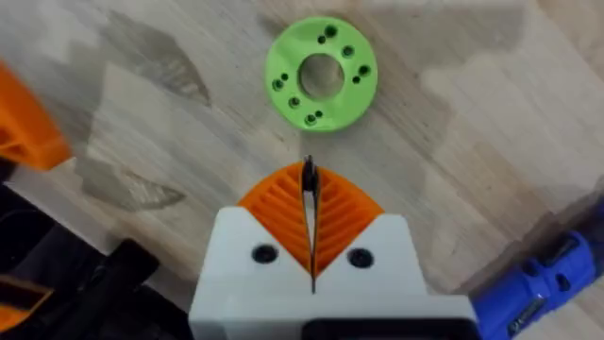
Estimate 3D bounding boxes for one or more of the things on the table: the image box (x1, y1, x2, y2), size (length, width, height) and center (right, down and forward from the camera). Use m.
- green ring with holes: [265, 17, 378, 131], [0.091, 0.089, 0.019], [0.017, -0.080, 0.290] m

